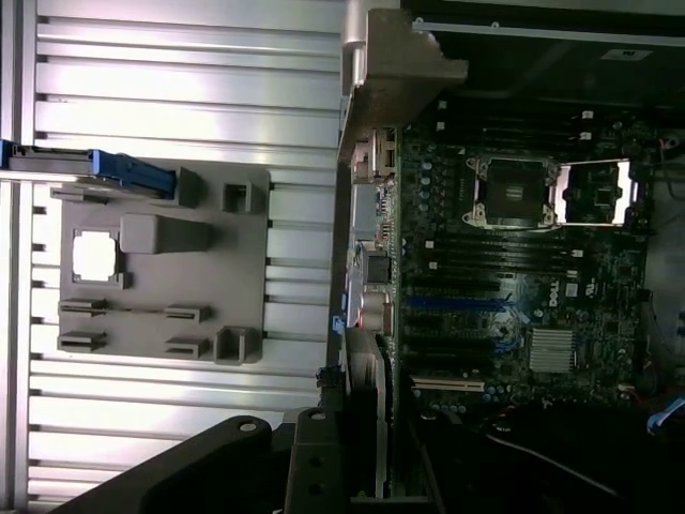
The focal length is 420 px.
> Between the spot at (485, 112) and the spot at (653, 307), how far is it, in centimetres? Answer in a sentence.
From the spot at (653, 307) to the spot at (485, 112) it is 27.5 centimeters.
> I'd like to know the distance between the spot at (213, 352) and the spot at (435, 393). I need it in centimetres. Answer in a sentence.
The real-world distance between the spot at (213, 352) and the spot at (435, 393) is approximately 23.5 centimeters.
> Let me know whether the spot at (485, 112) is farther from the camera than 22 centimeters. Yes or no?
Yes.
> Does the camera see the spot at (653, 307) from a shorter distance than the spot at (666, 434)? Yes or no?
No.
> So how far away from us is the spot at (213, 352) in this picture, in centimetres? Answer in a sentence.
The camera depth at the spot at (213, 352) is 44.4 centimeters.
